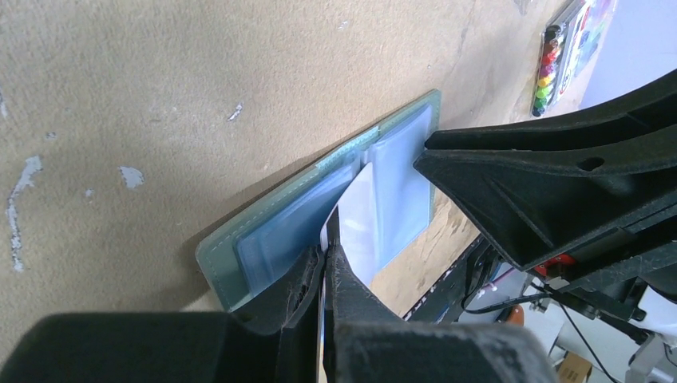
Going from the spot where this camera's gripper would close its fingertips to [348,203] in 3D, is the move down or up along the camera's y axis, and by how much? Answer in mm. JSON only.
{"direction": "up", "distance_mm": 21}

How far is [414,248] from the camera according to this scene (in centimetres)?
27.2

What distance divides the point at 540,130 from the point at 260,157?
0.139 m

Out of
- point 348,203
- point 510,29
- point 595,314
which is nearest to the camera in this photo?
point 348,203

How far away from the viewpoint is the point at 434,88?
197 mm

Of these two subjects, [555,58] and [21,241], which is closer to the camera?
[21,241]

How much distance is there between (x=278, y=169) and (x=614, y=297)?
1.272 feet

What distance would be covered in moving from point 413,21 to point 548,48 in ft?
0.696

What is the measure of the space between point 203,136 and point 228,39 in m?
0.030

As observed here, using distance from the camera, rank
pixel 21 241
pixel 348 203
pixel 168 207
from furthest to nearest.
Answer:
pixel 348 203 > pixel 168 207 > pixel 21 241

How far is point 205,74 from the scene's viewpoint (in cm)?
10.0

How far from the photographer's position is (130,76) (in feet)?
0.283

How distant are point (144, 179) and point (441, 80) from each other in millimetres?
164

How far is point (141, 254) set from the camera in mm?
107

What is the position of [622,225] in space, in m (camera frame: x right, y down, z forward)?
(0.114, 0.012, 0.139)

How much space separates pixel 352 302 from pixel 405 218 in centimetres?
14.2

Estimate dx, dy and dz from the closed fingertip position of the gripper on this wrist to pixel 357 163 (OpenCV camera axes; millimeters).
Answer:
(14, -40, 17)

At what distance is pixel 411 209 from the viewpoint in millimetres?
221

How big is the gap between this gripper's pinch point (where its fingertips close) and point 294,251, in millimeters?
14

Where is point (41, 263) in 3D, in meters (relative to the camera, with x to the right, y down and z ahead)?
(-0.079, 0.018, 0.088)

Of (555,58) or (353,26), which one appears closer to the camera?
(353,26)

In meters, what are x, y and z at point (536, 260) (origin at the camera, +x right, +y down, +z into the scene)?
(0.097, 0.033, 0.172)

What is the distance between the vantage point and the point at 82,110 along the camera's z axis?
0.269ft

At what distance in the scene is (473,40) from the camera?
0.209 metres

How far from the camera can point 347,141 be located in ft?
0.513

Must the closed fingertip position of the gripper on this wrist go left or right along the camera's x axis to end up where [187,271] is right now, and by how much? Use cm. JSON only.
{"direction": "left", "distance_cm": 4.8}

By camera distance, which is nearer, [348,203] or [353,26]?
[353,26]
